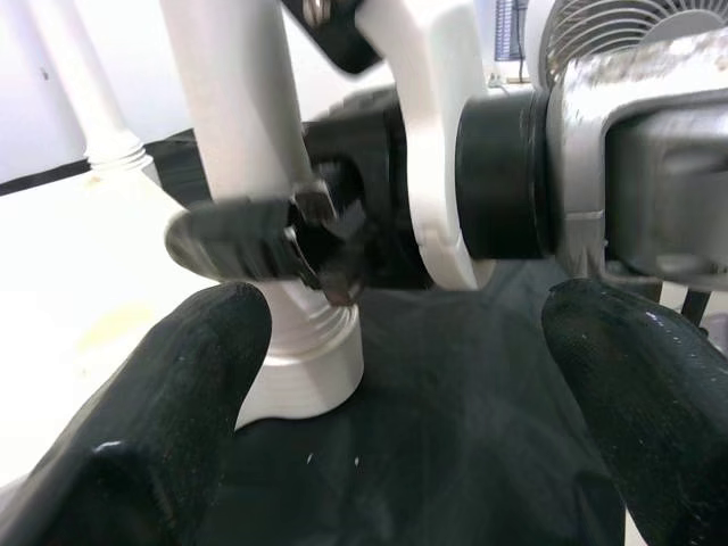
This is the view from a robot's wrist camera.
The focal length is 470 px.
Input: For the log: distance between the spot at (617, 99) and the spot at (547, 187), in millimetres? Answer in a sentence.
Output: From the spot at (617, 99) to the spot at (547, 187) it is 21 millimetres.
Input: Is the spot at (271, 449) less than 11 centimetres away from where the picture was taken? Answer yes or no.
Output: No
